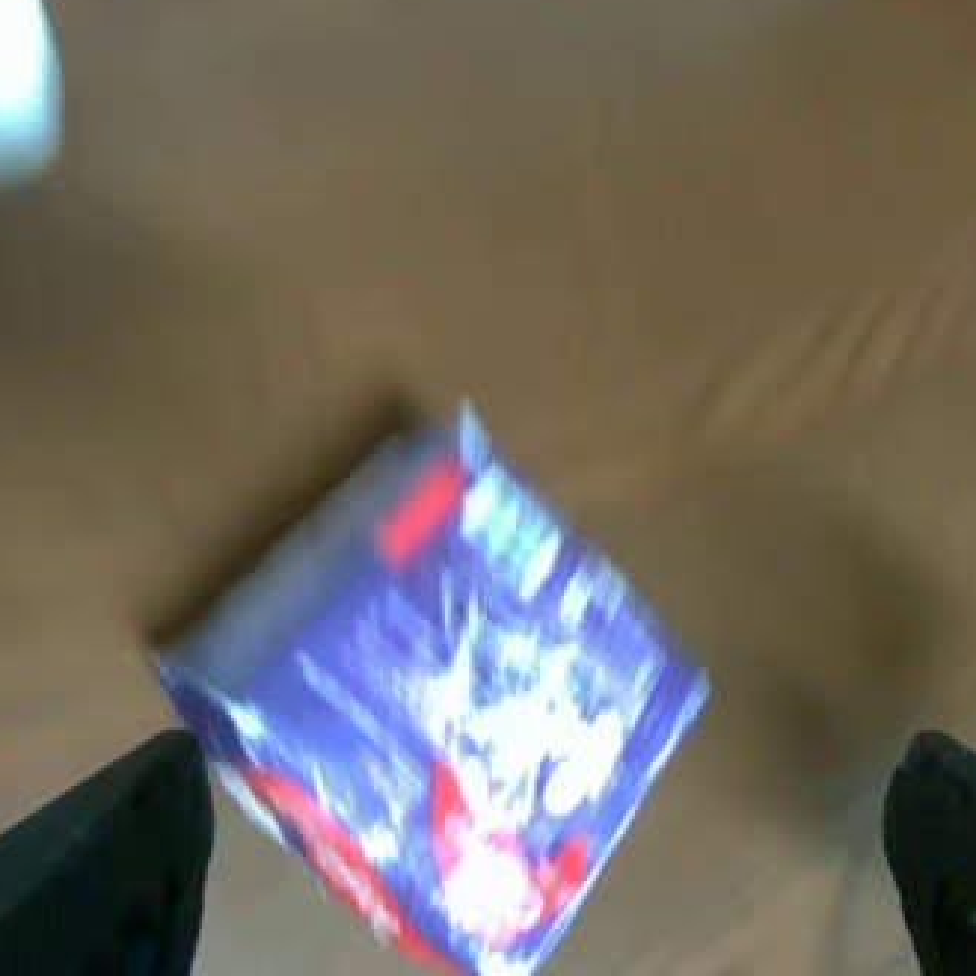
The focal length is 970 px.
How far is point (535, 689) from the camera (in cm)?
27.3
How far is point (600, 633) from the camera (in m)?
0.292
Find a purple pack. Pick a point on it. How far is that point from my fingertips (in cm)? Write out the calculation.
Where the fingertips would meet: pixel (537, 784), depth ~ 9.5 cm
Purple pack: pixel (437, 692), depth ~ 25.7 cm
Ahead = object depth - fingertip depth = 25.7 - 9.5 = 16.2 cm
Right of the fingertips ~ -2.8 cm
Down from the fingertips ~ 3.3 cm
Total distance = sqrt(ahead**2 + right**2 + down**2) = sqrt(16.2**2 + (-2.8)**2 + 3.3**2) = 16.8 cm
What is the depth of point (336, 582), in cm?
25.6
